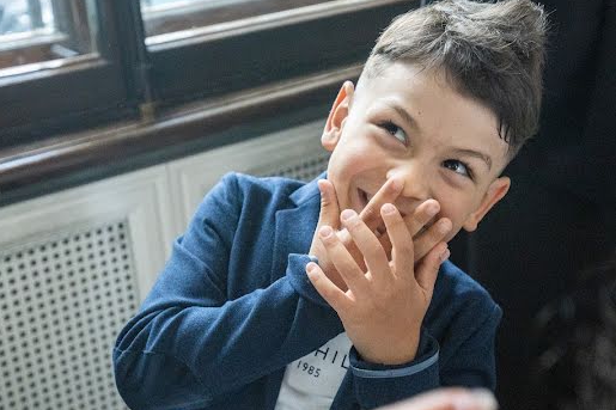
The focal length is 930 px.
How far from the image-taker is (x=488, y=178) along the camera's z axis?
3.14 feet

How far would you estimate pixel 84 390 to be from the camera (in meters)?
1.69

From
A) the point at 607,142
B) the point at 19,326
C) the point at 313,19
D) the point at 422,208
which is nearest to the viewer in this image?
the point at 422,208

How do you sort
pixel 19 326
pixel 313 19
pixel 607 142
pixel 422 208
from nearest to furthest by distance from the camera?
pixel 422 208, pixel 607 142, pixel 19 326, pixel 313 19

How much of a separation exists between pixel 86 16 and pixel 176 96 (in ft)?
0.68

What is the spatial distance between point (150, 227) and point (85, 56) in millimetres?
316

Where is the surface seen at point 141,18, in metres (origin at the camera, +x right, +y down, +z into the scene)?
(-0.29, -0.32, 1.67)

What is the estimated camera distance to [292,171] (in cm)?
189

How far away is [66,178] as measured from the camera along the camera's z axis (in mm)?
1583

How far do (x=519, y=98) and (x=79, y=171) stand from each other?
86 centimetres

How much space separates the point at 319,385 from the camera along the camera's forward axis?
3.19 feet

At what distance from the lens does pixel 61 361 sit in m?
1.65

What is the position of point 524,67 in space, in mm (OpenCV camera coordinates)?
(224, -142, 965)

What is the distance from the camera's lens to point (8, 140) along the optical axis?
5.19 ft

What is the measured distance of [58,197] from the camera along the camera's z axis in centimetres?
158

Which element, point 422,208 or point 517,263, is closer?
point 422,208

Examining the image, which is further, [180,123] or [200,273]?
[180,123]

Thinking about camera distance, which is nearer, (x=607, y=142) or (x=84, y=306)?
(x=607, y=142)

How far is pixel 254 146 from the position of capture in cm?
180

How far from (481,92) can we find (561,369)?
2.73 ft

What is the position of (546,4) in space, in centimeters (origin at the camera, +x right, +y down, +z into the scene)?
(34, -28, 132)

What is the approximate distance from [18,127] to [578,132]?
0.91 m

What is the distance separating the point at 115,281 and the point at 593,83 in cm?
89
